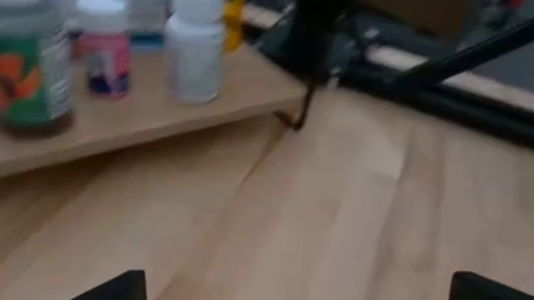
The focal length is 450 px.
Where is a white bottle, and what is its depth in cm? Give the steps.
Position in the image: (194, 28)
Opposite edges: (167, 41), (223, 41)
Apparent size = 223 - 167 = 56 px
Actual size ~ 4.8 cm
Distance from the camera = focal length * actual size / apparent size = 450 * 4.8 / 56 = 38.6 cm
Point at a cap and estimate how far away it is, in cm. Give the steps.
Position in the image: (102, 14)
Opposite edges: (77, 13), (125, 13)
Apparent size = 125 - 77 = 48 px
Actual size ~ 3.7 cm
Distance from the camera = focal length * actual size / apparent size = 450 * 3.7 / 48 = 34.7 cm
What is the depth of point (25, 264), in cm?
30.9
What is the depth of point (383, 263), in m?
0.37
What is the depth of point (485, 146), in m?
0.55
